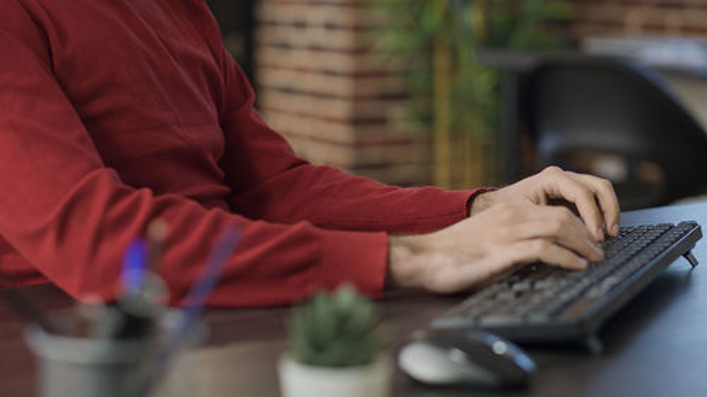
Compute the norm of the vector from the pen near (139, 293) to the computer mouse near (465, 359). 0.29 meters
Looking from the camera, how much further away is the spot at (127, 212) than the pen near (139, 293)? 0.42 meters
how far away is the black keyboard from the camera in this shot 1.58 meters
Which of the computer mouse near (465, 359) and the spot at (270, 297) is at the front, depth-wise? the computer mouse near (465, 359)
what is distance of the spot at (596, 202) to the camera 1.88 meters
